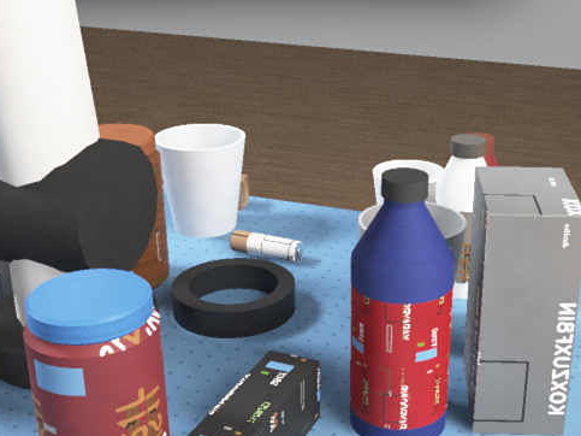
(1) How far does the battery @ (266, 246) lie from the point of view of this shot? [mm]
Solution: approx. 893 mm
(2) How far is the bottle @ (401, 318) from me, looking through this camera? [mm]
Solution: approx. 578 mm
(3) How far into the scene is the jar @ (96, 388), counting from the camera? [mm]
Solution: approx. 520 mm
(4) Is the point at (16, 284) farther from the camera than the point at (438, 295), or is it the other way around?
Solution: the point at (16, 284)
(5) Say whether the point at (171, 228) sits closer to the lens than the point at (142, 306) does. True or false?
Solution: false
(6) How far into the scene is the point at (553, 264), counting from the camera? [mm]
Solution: approx. 573 mm
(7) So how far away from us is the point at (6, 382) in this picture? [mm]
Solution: approx. 702 mm
